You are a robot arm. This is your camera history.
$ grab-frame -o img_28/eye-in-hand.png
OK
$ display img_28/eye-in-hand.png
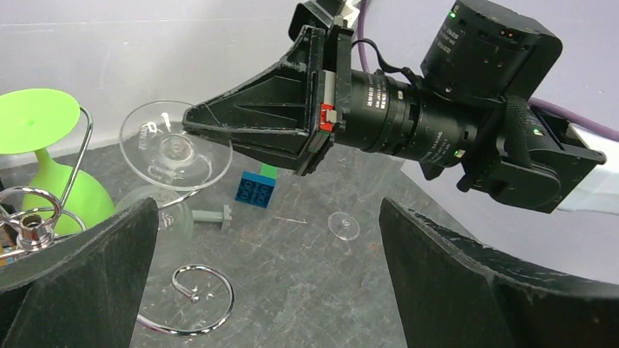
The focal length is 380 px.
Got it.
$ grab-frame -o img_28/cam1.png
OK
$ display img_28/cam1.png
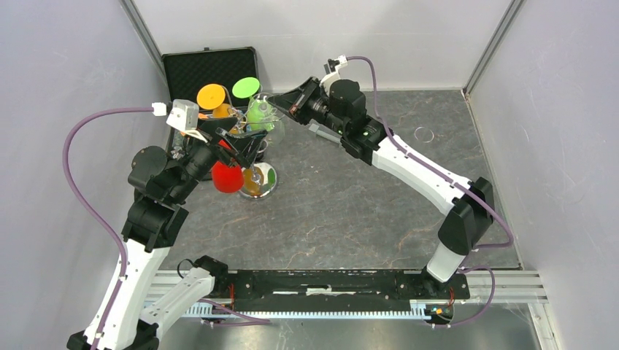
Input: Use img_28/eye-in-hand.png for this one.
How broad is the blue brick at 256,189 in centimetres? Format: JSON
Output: {"answer_cm": 6.2}
